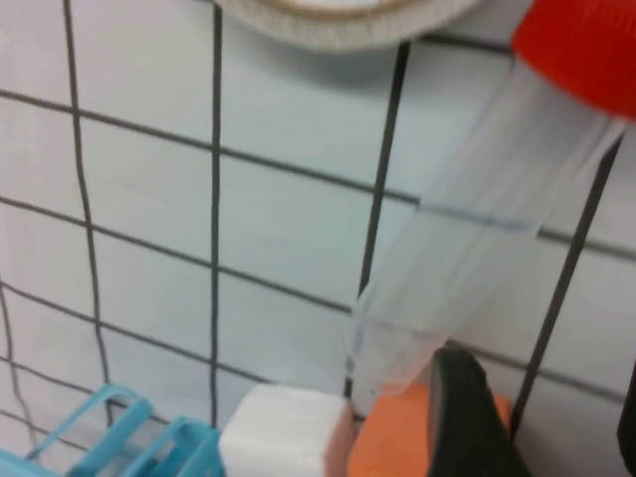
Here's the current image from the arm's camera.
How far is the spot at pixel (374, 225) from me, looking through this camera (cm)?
~16.6 cm.
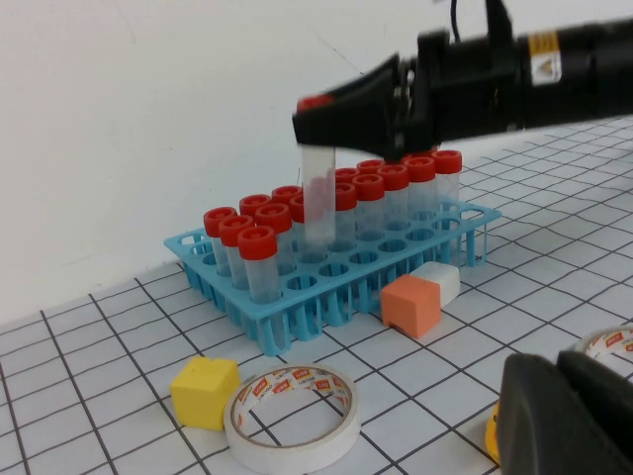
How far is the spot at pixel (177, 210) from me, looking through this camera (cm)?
~68.4 cm.
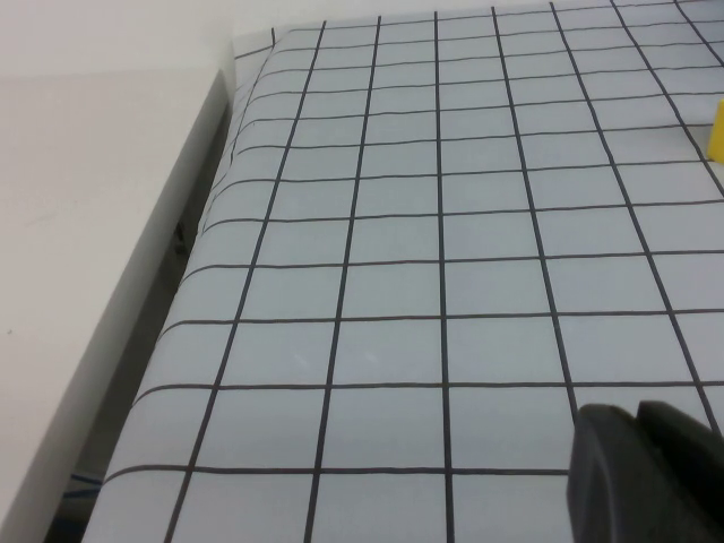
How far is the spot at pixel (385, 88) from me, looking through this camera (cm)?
~50.5 cm.
